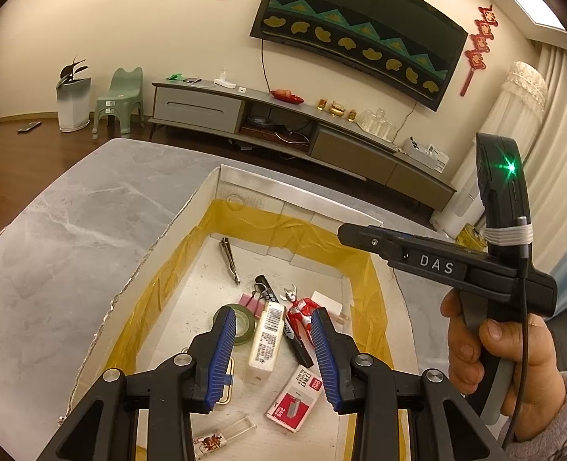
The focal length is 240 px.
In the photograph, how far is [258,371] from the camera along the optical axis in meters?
0.19

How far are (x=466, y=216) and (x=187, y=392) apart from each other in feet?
7.08

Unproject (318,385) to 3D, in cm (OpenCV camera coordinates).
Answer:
(3.9, 16.4, 22.1)

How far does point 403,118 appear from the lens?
1600mm

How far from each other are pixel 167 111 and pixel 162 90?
15.5 cm

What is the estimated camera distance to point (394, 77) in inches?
52.39

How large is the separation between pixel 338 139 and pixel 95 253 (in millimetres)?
1442

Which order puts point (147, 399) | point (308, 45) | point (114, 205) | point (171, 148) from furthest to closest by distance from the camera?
1. point (308, 45)
2. point (171, 148)
3. point (114, 205)
4. point (147, 399)

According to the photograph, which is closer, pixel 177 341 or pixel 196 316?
pixel 177 341

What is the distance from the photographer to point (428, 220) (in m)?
1.83

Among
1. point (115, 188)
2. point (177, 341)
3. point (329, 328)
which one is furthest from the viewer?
point (115, 188)

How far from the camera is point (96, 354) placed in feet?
0.32

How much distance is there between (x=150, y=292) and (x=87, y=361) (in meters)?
0.09

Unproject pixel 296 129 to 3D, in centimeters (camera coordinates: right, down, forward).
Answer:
(10.6, -75.9, 171.7)

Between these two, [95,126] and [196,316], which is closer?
[196,316]

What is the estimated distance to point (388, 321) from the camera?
219mm

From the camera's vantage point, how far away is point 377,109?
159.2 cm

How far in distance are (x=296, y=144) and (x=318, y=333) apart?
1.56 m

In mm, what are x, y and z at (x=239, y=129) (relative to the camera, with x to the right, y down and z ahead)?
(-279, -667, 1493)

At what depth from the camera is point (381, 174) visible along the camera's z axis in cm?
154.7

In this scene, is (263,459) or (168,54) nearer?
(263,459)

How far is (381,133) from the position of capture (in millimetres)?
1561

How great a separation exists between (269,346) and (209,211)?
181 mm
